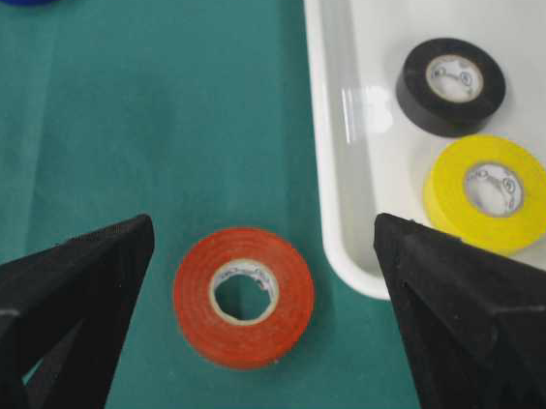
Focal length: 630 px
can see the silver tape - false
viewer distance to the point at (181, 106) - 393 mm
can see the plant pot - false
distance the point at (396, 366) to the point at (450, 277) - 245 mm
distance camera to the red tape - 338 mm
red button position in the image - red button not visible
